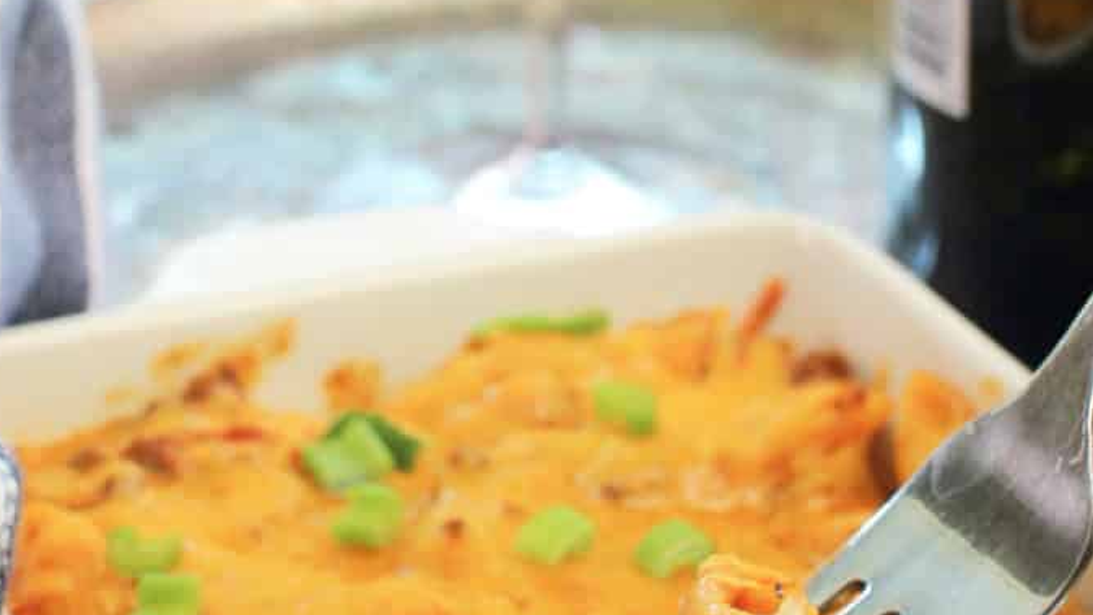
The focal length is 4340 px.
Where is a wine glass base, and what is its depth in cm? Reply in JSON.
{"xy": [573, 194], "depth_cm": 71.5}
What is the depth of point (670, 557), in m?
0.540
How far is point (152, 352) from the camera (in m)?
0.595
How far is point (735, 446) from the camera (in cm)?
57.0
